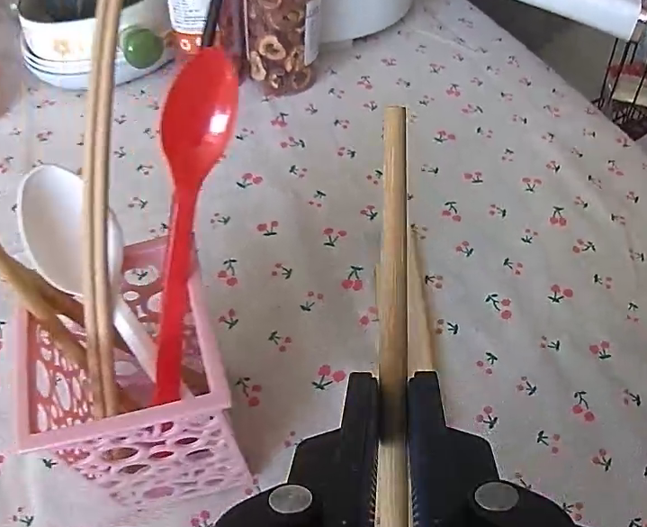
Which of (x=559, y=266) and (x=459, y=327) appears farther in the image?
(x=559, y=266)

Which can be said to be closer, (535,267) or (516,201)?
(535,267)

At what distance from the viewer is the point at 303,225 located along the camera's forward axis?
352 millimetres

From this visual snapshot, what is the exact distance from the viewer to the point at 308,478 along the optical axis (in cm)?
8.7

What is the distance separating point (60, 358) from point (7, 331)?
11.7 cm

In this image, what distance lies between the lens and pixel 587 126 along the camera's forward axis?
1.384 feet

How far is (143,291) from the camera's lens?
0.741 feet

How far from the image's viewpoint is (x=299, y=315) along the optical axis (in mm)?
310

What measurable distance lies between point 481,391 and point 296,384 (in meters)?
0.098

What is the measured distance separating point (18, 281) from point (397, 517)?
0.155 metres

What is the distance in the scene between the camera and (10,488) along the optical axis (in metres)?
0.239

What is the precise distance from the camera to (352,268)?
332 mm

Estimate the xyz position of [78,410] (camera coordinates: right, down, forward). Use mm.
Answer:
(-106, 62, 216)

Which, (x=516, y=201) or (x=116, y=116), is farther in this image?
(x=116, y=116)

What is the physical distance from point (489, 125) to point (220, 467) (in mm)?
329

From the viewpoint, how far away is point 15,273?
0.602ft

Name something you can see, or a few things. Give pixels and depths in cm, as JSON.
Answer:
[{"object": "pink perforated holder", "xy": [125, 425], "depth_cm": 16.6}, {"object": "pale wooden chopstick", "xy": [396, 219], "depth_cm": 14.3}, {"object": "white spoon", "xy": [57, 219], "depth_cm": 18.6}, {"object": "red spoon", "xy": [196, 147], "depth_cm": 18.8}, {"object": "dark squash", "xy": [79, 3], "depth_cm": 39.0}]

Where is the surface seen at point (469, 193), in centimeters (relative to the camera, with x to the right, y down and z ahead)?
(10.1, -4.9, 37.2)
